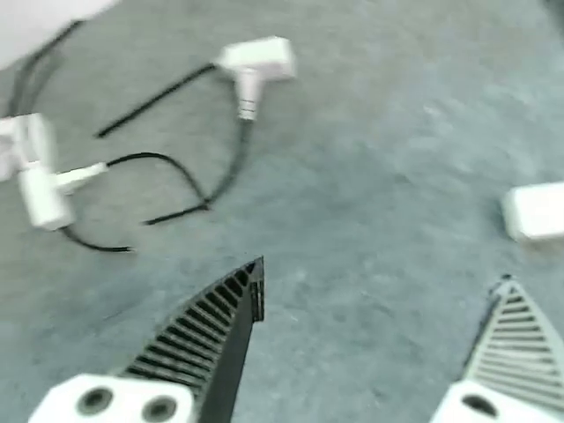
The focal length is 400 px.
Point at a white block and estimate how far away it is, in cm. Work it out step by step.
Location: (533, 212)
Endpoints: (531, 184), (537, 240)
Apparent size = √((537 − 531)² + (240 − 184)²) = 56 px
Real size ≈ 3.4 cm
Depth = focal length × real size ÷ apparent size = 400 × 3.4 ÷ 56 = 24.3 cm
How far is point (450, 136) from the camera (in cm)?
27.8
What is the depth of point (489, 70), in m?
0.28
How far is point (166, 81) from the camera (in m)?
0.35
